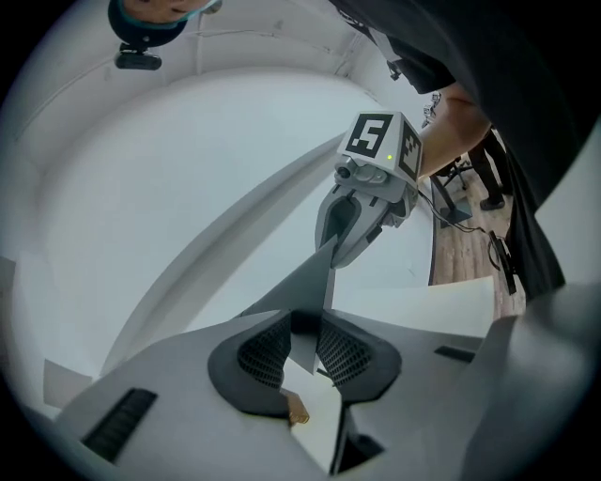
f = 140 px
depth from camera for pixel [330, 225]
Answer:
The distance from the camera to pixel [330, 225] is 0.203 m.
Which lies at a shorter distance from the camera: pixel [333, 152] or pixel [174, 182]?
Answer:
In the comparison between pixel [333, 152] and pixel [174, 182], the closer to the camera is pixel [174, 182].
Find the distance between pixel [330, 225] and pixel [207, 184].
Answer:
The distance from pixel [330, 225] to pixel [207, 184] is 0.506 m.
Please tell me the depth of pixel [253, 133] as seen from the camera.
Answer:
Relative to the camera, pixel [253, 133] sits at a depth of 0.603 m.
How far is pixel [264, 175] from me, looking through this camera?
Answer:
From the viewpoint of this photo, pixel [264, 175] is 0.548 m away.
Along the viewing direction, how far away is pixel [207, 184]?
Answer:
Pixel [207, 184] appears at a camera distance of 0.455 m.
